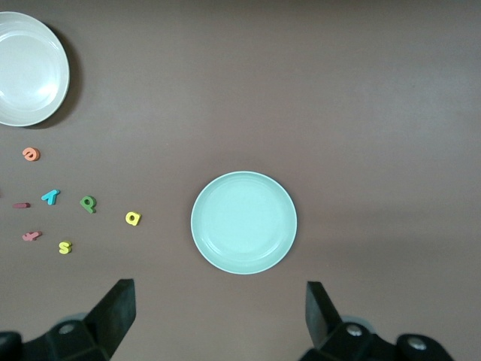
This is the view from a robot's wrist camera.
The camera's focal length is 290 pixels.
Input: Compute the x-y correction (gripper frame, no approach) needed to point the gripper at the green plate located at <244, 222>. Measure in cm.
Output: right 1.9 cm, down 6.7 cm
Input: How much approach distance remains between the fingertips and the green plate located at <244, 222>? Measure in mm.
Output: 396 mm
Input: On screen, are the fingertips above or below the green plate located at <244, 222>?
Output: below
